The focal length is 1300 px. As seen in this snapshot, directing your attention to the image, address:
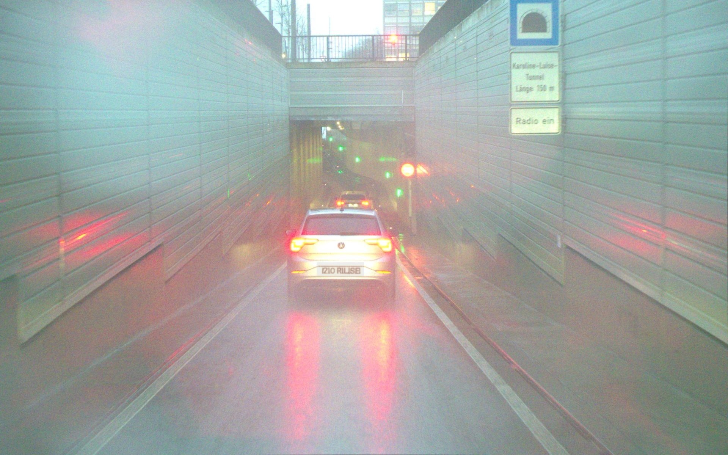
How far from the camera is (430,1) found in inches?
588

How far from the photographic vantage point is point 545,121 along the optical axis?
49.2 ft

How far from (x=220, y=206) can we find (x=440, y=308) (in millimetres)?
7447

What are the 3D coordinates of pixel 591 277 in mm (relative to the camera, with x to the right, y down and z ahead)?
(2640, 620, 14899)

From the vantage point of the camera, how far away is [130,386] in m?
10.5

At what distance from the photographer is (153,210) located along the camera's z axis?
1480cm

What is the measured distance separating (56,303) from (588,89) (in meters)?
7.38

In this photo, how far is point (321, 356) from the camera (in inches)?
756

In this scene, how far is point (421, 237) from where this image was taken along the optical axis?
15.2 meters

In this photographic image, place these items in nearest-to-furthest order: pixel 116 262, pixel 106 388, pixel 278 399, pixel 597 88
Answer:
pixel 106 388, pixel 116 262, pixel 597 88, pixel 278 399

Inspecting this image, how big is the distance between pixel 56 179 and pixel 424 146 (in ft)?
19.9

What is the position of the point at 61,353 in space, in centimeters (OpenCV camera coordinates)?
(-234, 101, 1013)

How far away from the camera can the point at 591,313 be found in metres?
14.9

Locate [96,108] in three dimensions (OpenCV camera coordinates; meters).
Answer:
(-2.35, -1.01, 11.54)

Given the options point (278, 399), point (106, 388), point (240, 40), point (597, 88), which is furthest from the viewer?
point (240, 40)

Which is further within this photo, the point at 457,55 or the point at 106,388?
the point at 457,55

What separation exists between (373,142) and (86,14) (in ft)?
15.6

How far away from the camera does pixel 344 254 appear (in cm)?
1925

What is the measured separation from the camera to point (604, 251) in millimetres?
14930

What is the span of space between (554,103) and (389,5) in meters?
2.22

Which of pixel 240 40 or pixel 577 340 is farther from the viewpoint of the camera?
pixel 240 40

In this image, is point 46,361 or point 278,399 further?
point 278,399

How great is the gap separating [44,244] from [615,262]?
5.85m
